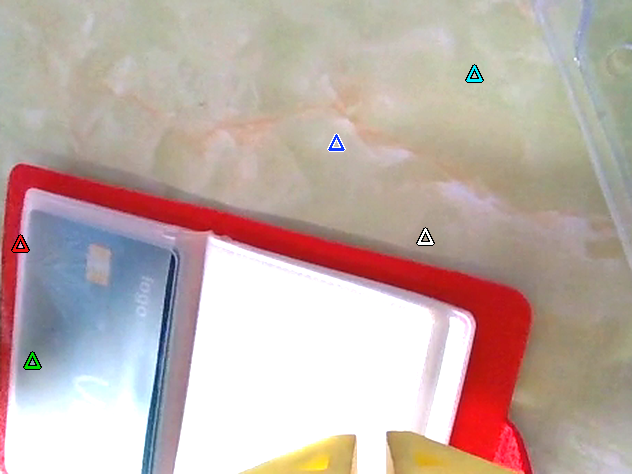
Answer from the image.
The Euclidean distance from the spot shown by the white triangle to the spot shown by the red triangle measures 12.6 cm.
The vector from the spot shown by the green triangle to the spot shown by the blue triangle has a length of 11.9 cm.
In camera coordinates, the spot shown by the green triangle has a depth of 17.3 cm.
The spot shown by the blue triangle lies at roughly 13.3 cm from the camera.
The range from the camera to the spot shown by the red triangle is 17.3 cm.
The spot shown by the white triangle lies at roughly 12.5 cm from the camera.
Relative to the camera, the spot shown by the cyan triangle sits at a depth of 11.7 cm.
